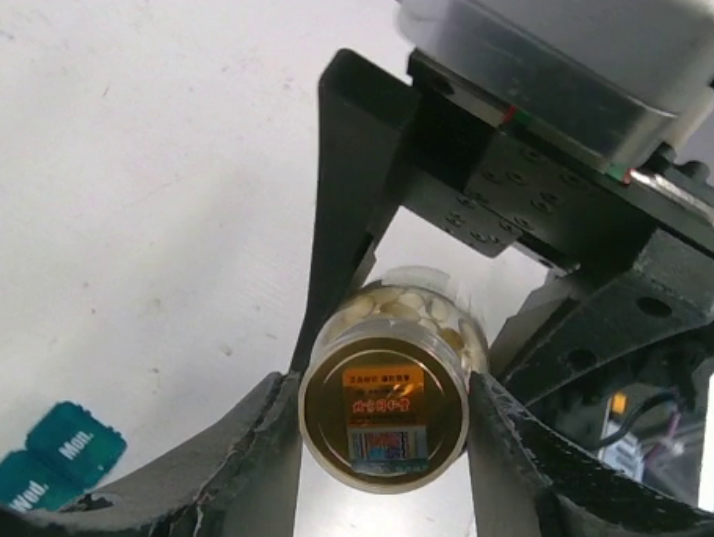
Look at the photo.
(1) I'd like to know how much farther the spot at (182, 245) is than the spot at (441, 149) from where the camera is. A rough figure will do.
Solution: Approx. 22cm
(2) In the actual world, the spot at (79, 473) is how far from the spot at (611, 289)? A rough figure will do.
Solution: Approx. 26cm
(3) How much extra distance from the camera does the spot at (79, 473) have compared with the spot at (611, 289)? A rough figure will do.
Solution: Approx. 15cm
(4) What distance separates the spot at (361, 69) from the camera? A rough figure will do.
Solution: Approx. 13cm
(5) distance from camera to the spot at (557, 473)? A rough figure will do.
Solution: Approx. 8cm
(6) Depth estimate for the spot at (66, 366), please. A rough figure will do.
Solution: Approx. 33cm
